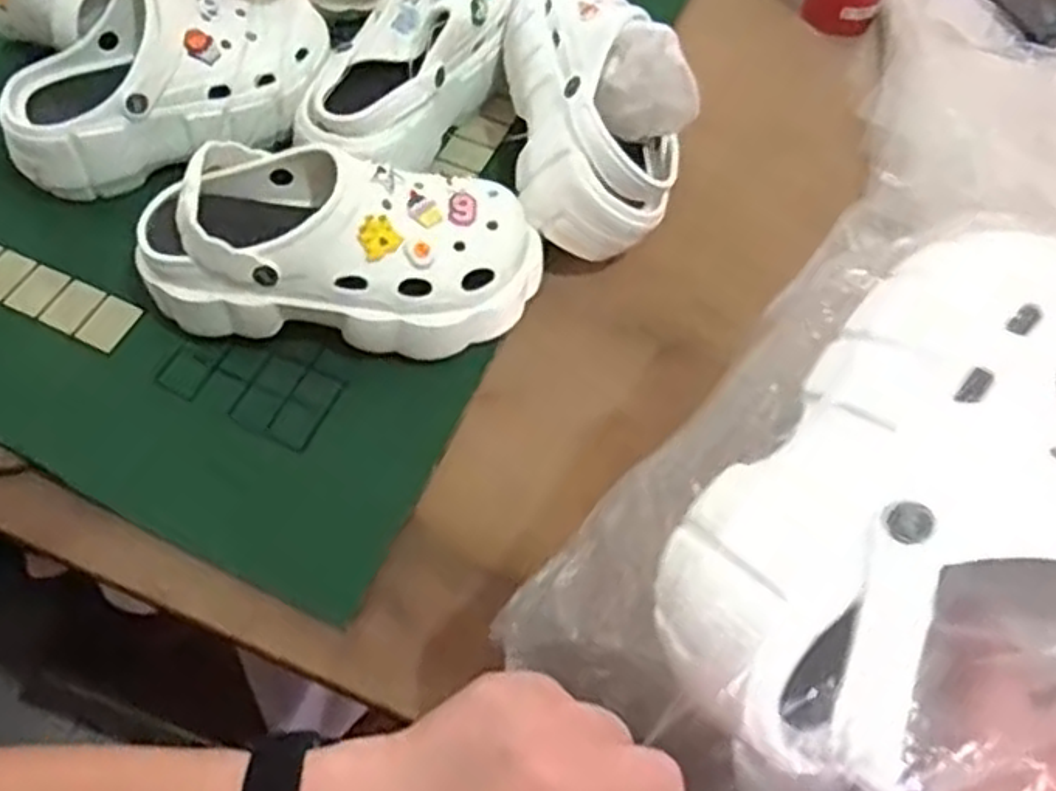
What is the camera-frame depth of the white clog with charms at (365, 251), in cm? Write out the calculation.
Edge pixels: (135, 230), (542, 274)
True size across the view ≈ 26.9 cm
Size in the image = √((542 - 135)² + (274 - 230)²) = 409 px
Focal length ≈ 930 px
Depth = focal length · true size / size in the image = 930 · 26.9 / 409 = 61.2 cm
